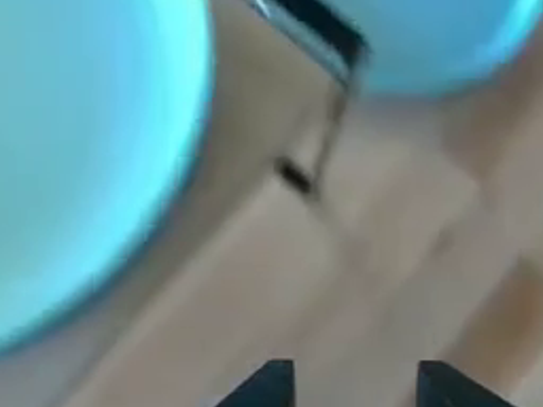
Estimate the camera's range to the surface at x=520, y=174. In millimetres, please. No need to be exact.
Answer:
410
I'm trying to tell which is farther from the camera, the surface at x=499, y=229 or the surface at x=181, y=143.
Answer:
surface at x=499, y=229
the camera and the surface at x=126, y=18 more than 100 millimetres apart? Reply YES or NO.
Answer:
YES
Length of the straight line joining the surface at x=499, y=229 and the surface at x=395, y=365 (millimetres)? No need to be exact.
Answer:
102
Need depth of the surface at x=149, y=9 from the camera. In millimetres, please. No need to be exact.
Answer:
234
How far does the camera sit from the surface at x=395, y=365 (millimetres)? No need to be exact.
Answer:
378
